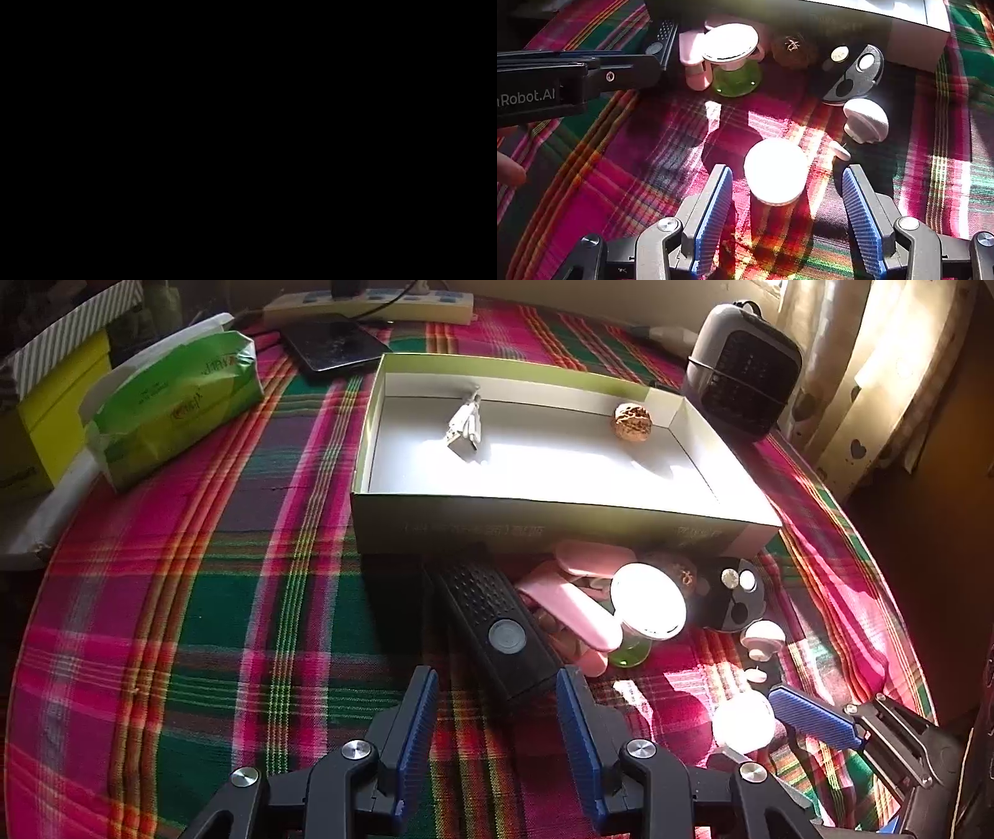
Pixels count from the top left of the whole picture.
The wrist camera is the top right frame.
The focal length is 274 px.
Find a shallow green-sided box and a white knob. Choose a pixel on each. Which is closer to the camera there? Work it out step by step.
Shallow green-sided box: pixel (769, 6), depth ≈ 17.3 cm
White knob: pixel (865, 120), depth ≈ 12.3 cm
Compare the depths: 12.3 < 17.3
Answer: white knob
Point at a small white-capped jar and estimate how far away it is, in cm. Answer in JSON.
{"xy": [775, 172], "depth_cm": 11.6}
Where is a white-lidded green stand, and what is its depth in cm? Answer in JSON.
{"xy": [731, 60], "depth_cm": 14.0}
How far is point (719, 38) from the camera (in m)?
0.15
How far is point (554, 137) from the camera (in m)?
0.15
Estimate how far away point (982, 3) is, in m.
0.23
